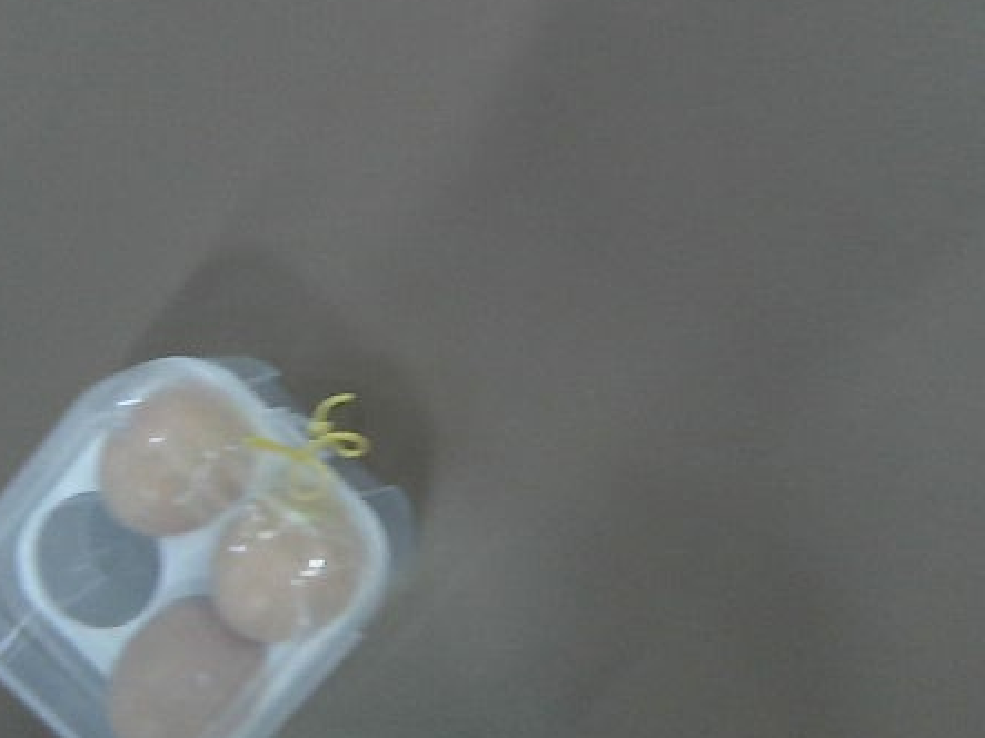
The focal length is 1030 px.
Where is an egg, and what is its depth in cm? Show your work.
Pixel: (187, 667)
Opposite edges: (129, 642), (232, 729)
Span in the image = sqrt((232 - 129)**2 + (729 - 642)**2) = 135 px
True span ~ 3.9 cm
Depth = focal length * true span / span in the image = 1030 * 3.9 / 135 = 29.8 cm
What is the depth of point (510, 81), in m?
0.315
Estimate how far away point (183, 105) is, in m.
0.336
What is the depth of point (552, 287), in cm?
31.6
